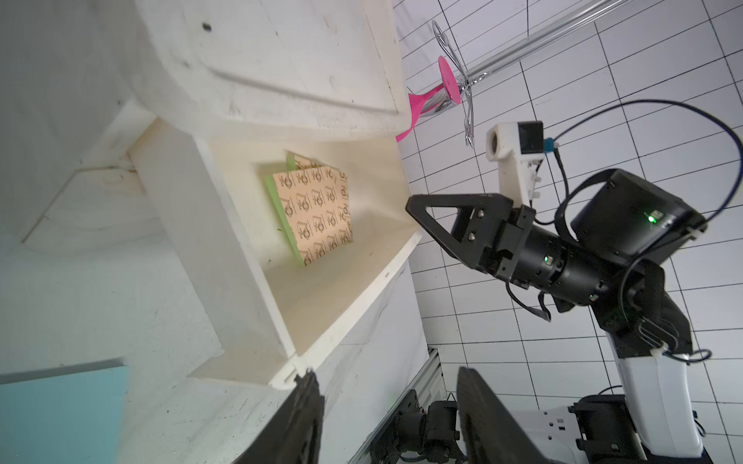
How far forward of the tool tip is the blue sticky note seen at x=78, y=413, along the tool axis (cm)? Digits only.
6.2
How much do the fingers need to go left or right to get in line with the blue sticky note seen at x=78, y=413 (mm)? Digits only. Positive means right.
-243
